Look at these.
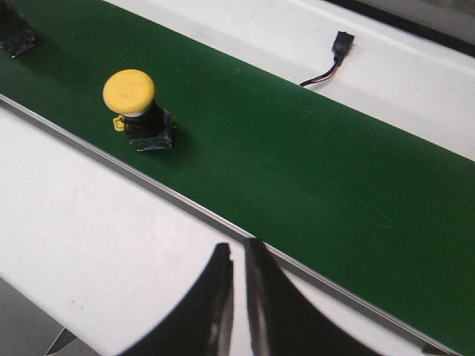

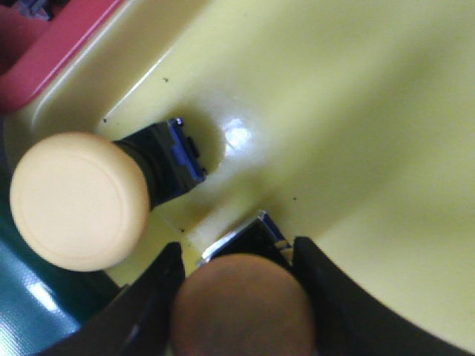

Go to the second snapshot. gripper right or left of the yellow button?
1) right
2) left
1
